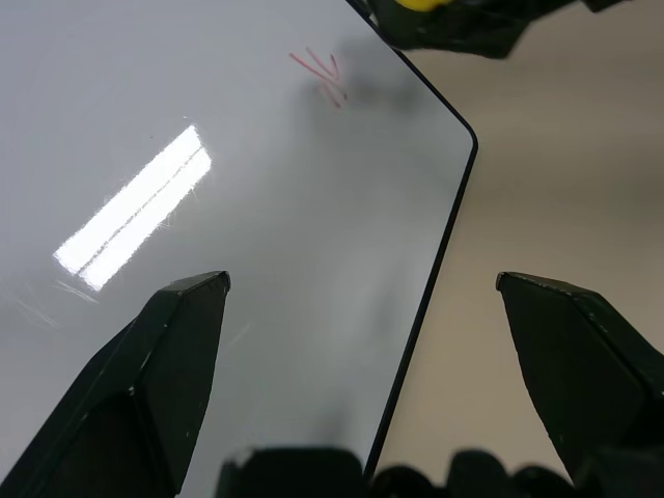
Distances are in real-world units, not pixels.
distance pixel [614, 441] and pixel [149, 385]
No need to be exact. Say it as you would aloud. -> Seven centimetres.
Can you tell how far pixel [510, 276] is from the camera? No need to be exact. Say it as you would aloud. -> Ten centimetres.
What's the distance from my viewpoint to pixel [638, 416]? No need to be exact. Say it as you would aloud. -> Six centimetres.
